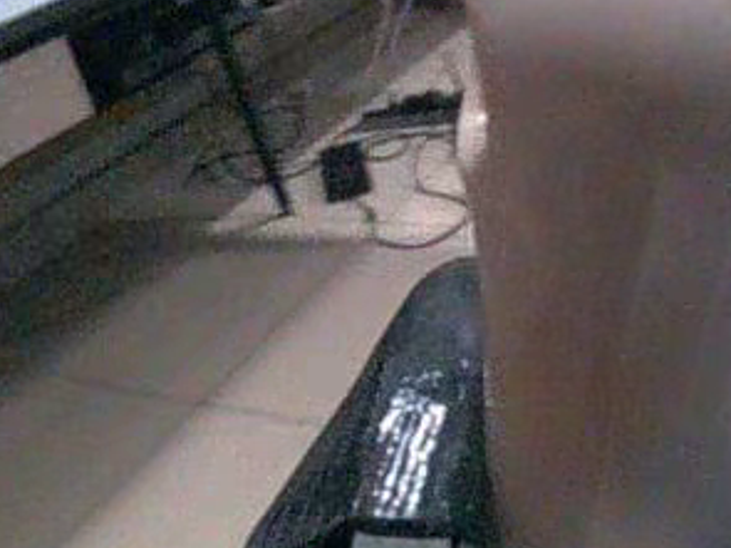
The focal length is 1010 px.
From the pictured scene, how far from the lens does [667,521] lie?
0.060 meters

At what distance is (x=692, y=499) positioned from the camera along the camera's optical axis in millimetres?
58

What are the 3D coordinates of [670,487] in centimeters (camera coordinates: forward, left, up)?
(5.8, -1.8, -1.2)

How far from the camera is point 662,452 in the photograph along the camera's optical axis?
0.056 m

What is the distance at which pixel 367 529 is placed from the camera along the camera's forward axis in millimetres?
63

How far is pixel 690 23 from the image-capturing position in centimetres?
5.2

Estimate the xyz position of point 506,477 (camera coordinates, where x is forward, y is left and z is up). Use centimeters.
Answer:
(6.4, -0.9, -1.3)

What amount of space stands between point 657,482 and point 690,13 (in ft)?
0.087

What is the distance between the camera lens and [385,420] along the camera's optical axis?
0.229 feet

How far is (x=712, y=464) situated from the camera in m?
0.057

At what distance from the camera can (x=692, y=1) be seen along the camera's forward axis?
52mm

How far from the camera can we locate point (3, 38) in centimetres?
76.1

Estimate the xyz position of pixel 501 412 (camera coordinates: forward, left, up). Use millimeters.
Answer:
(61, -8, -8)
